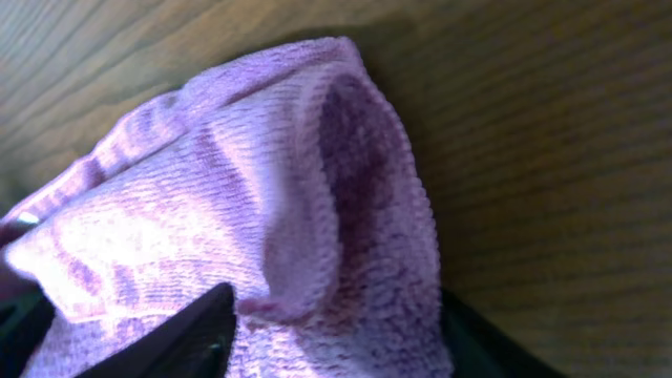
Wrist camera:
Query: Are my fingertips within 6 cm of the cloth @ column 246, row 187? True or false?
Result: True.
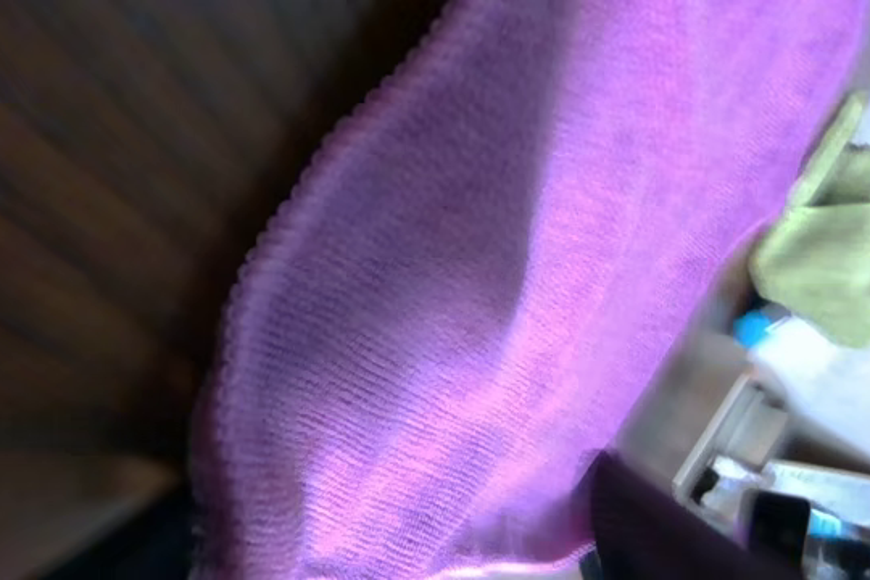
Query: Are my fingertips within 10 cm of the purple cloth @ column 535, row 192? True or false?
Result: True.
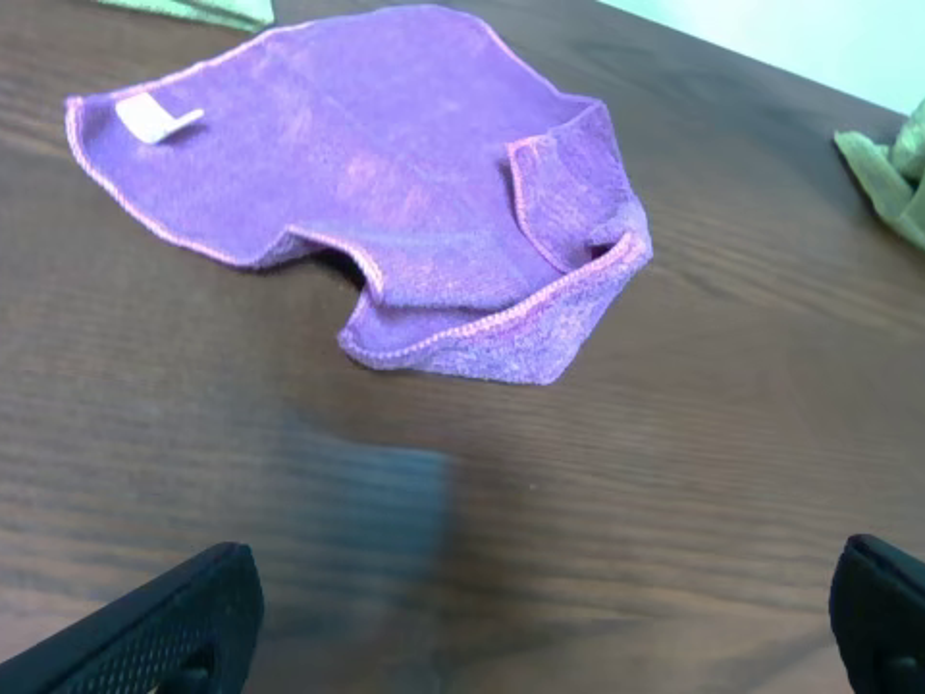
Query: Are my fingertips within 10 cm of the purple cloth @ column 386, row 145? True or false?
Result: False.
